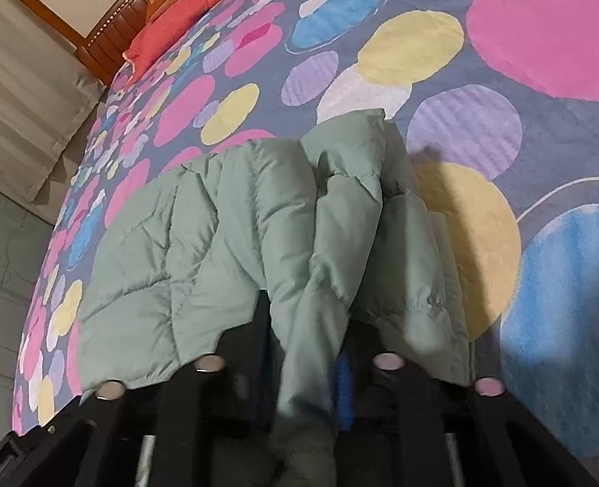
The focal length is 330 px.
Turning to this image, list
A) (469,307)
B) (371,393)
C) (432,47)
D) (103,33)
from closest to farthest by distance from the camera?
(371,393), (469,307), (432,47), (103,33)

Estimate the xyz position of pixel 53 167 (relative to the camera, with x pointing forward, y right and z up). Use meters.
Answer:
(1.802, -1.723, 0.495)

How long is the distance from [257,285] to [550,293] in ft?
0.419

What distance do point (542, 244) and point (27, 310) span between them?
2.569 m

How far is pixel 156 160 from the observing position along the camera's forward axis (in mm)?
466

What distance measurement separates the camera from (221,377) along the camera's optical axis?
0.246 ft

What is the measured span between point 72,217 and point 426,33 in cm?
89.6

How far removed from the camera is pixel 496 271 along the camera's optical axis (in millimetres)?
136

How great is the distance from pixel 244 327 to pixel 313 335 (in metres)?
0.021

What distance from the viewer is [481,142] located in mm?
164

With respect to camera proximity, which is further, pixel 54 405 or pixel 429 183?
pixel 54 405

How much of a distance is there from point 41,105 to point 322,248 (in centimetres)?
225.9

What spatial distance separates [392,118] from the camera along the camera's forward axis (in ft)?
0.701

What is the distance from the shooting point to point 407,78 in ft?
0.715

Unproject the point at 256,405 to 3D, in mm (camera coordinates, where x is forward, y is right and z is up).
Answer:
(70, -10, -38)

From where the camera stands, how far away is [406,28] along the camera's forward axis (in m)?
0.242

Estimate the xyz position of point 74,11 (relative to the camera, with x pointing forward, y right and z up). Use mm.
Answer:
(1185, -1279, 1266)

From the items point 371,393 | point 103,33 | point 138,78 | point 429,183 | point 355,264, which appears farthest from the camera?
point 103,33

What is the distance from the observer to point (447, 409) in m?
0.067

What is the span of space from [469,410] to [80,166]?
136.2 centimetres

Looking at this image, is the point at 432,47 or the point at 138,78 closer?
the point at 432,47

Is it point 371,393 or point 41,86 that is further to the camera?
point 41,86

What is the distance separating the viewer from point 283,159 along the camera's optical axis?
0.425ft
